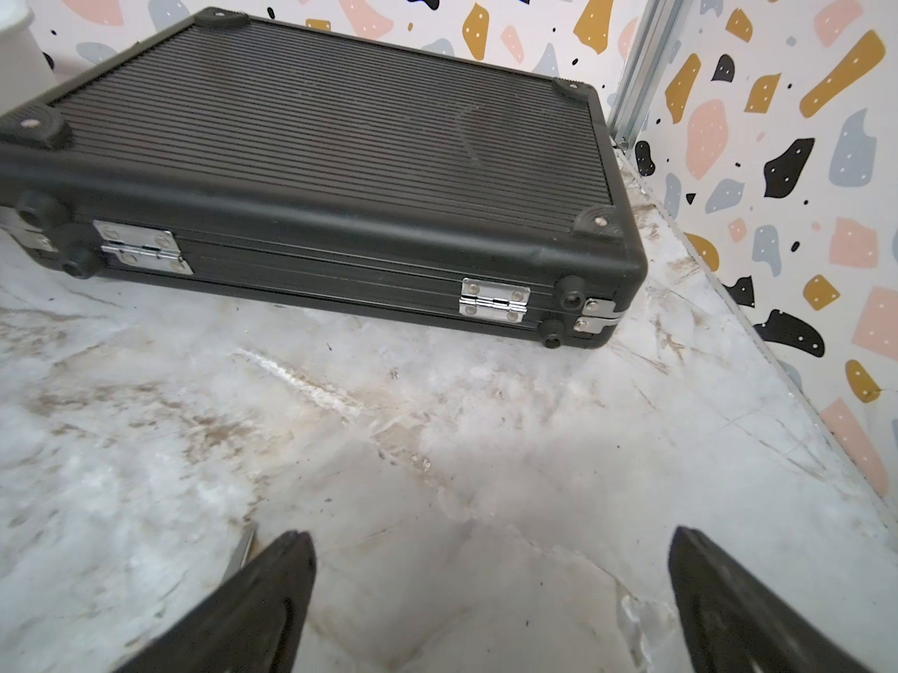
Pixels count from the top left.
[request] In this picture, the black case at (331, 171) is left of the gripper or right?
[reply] left
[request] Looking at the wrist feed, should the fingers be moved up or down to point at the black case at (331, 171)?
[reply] up
